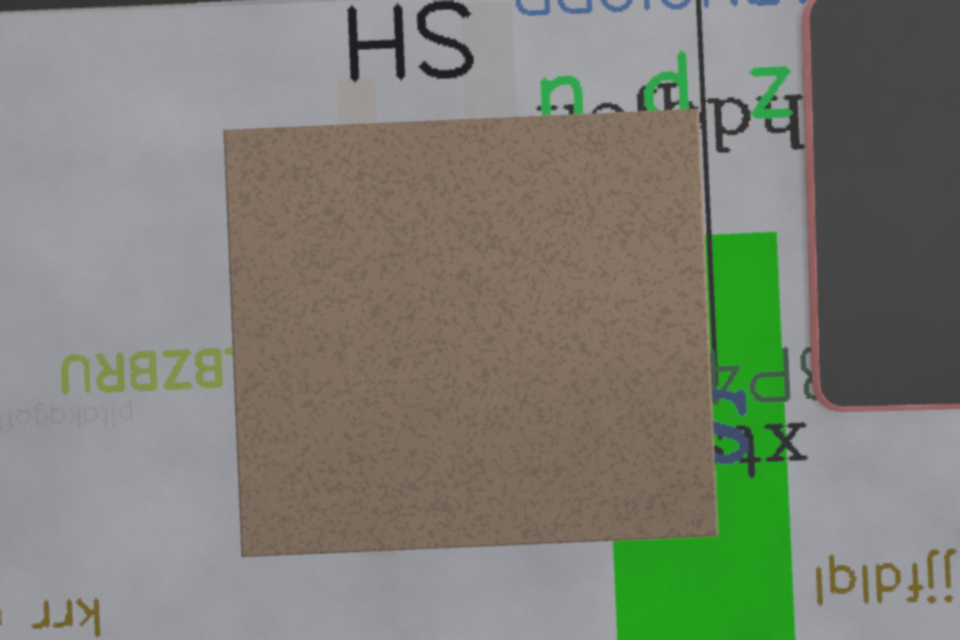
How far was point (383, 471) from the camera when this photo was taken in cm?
95.2

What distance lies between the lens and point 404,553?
3.287ft

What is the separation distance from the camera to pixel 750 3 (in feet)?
3.301

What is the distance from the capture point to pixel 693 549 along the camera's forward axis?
1.002 m

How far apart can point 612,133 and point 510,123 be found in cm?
3.6

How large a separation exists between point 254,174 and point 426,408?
3.97 inches

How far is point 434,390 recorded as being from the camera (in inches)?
37.50

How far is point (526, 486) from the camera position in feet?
3.123

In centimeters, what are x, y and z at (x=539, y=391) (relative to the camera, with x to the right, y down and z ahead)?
(2.1, 2.5, 95.2)

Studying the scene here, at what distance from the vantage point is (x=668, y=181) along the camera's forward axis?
3.130 feet

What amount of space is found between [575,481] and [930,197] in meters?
0.170

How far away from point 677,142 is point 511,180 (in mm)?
59

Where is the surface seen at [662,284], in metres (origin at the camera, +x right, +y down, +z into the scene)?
(0.063, -0.012, 0.953)

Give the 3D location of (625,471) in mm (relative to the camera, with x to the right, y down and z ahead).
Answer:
(50, 52, 952)

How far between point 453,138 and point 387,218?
36 millimetres

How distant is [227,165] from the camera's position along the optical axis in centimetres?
95.4

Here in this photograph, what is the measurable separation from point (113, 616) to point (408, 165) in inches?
7.90

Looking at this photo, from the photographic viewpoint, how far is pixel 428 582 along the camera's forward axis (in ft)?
3.286
